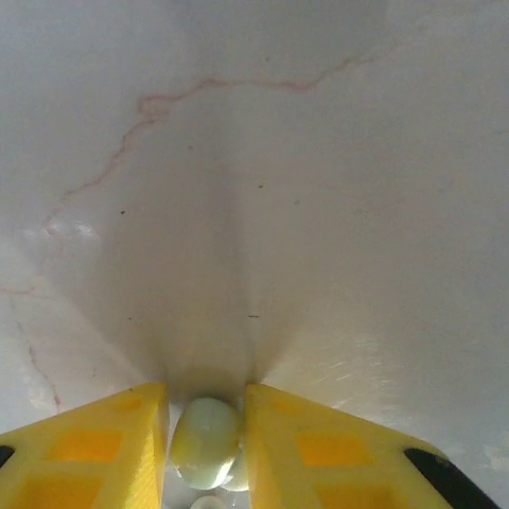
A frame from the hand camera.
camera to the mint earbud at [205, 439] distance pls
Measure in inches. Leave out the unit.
3.3
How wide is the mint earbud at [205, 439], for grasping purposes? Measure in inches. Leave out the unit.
0.5
